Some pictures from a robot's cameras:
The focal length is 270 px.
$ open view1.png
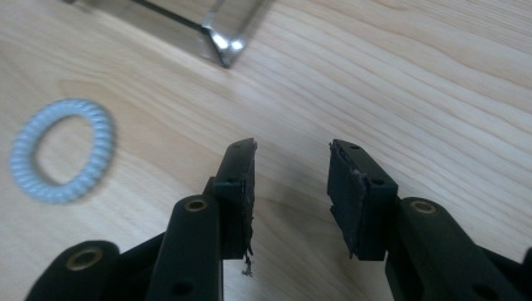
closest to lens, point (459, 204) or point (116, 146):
point (459, 204)
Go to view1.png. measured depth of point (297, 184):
126mm
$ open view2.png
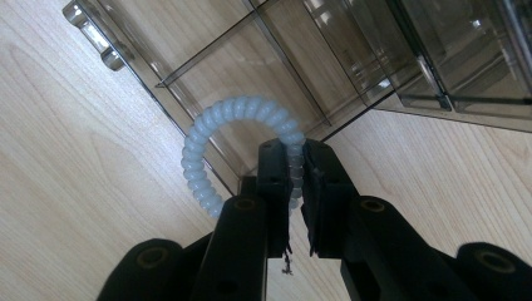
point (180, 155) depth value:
168mm
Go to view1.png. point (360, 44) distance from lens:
144mm
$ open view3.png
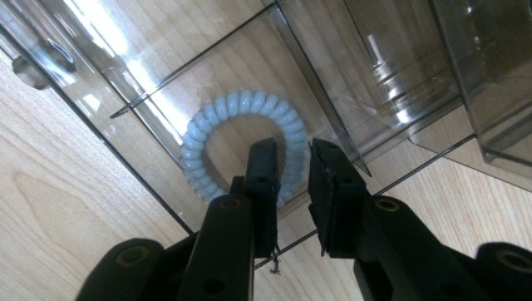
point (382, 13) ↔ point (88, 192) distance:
140mm
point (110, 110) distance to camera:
104mm
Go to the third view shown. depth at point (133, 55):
99mm
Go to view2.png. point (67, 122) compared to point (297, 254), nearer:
point (67, 122)
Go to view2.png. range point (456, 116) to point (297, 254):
137mm
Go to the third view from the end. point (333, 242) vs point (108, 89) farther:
point (108, 89)
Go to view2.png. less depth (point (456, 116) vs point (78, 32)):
point (456, 116)
